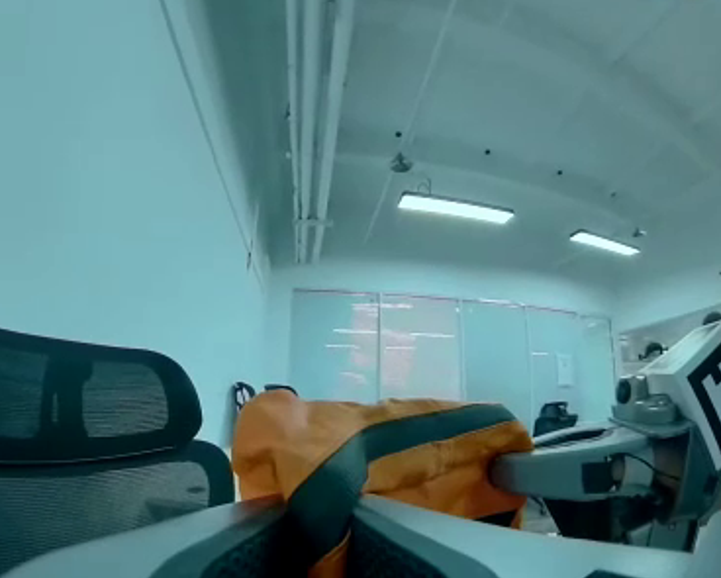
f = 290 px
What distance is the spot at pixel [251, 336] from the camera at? 239.9 cm
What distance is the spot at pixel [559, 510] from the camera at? 15.1 cm
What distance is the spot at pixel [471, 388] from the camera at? 378.0 cm
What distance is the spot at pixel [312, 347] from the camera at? 351.0 cm
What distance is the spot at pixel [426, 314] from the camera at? 404.1 cm
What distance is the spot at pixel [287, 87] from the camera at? 239.0 cm
